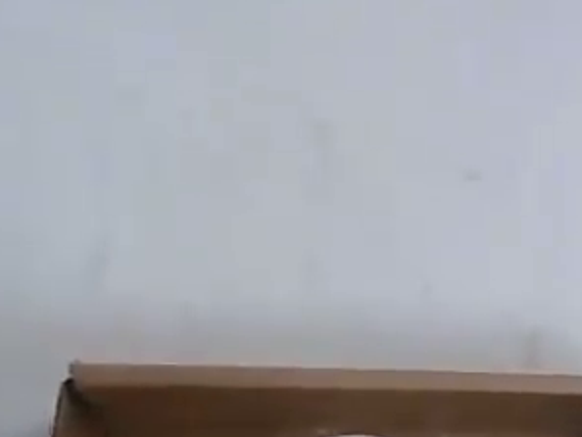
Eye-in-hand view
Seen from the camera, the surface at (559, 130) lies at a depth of 25 centimeters.
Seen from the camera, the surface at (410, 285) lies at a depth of 23 centimeters.
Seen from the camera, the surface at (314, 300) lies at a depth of 23 centimeters.
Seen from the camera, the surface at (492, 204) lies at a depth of 24 centimeters.
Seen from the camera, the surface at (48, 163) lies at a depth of 24 centimeters.
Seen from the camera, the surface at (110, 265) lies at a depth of 23 centimeters.
